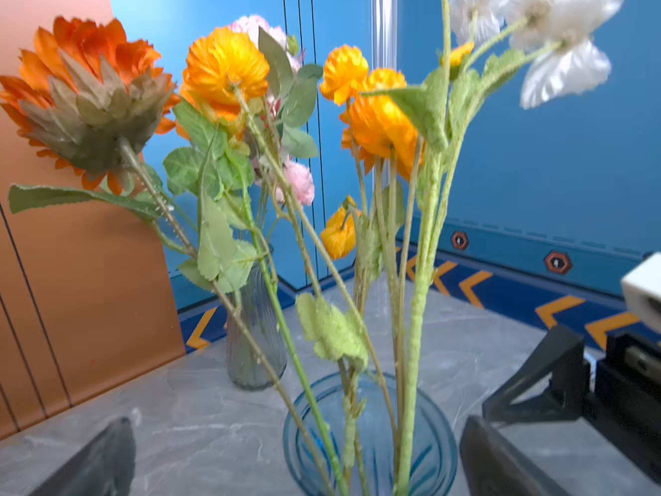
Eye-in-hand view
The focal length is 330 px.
[request] Depth-wise, which is further back, the surface at (542, 321) or the surface at (227, 46)?
[reply] The surface at (542, 321) is the farther one.
[request] For this image, is the surface at (476, 371) less than 27 centimeters away from the camera?
[reply] No
[request] What depth does the camera see the surface at (23, 135) at? Use centimeters.
[reply] Approximately 17.2 centimeters.
[request] Which is nearer in depth, the surface at (360, 395) or the surface at (292, 490)?
[reply] The closer one is the surface at (360, 395).
